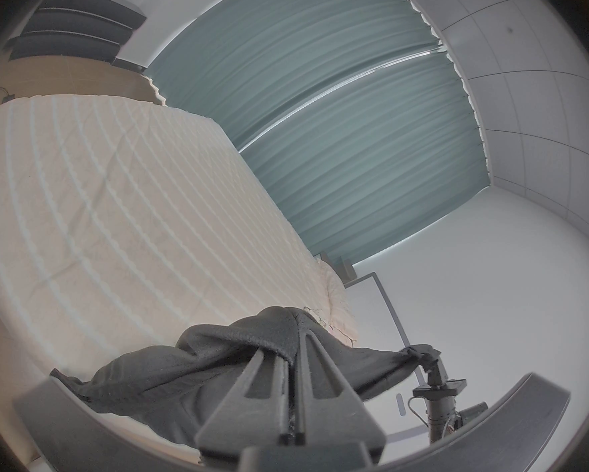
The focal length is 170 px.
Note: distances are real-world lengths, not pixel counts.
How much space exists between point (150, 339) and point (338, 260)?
6.643 ft

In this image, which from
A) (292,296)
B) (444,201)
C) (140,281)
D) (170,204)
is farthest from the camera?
(444,201)

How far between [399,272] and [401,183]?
0.926 metres

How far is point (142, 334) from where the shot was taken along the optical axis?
22.8 centimetres

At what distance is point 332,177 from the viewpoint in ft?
5.360

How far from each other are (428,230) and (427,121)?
1211mm

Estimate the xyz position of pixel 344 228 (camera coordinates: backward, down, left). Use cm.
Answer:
(-188.4, -8.1, -55.4)

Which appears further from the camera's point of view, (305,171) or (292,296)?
(305,171)

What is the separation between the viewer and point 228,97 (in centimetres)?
130.4

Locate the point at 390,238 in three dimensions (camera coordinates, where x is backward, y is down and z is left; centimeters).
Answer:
(-192.0, 2.8, -114.5)

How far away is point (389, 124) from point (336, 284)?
159.4cm

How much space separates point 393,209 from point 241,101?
74.42 inches

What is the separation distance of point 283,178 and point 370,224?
1066mm

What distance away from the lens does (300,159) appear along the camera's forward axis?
1569 mm

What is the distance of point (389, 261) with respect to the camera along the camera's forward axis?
176.8 centimetres

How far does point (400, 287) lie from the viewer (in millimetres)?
1434

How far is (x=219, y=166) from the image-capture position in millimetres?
857

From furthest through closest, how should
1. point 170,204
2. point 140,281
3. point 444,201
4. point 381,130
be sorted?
point 444,201 → point 381,130 → point 170,204 → point 140,281

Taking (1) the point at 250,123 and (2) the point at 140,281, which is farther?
(1) the point at 250,123

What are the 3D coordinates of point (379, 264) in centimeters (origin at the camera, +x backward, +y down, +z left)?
(-182.3, 31.6, -96.4)

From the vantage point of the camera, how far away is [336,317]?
45.26 inches

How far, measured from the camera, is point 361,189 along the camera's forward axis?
1.674 meters

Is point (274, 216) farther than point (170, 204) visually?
Yes
